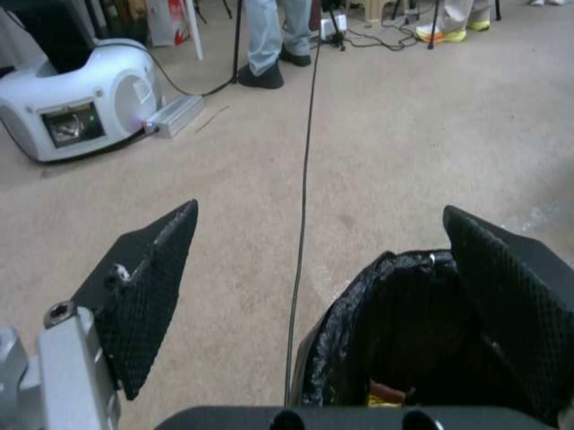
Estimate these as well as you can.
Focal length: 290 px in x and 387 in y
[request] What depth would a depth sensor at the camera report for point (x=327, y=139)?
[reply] 98.0 cm
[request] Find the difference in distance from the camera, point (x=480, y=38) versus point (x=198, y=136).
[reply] 42.7 cm
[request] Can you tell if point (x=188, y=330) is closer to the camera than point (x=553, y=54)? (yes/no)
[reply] yes
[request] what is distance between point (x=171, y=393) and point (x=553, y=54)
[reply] 177.7 cm
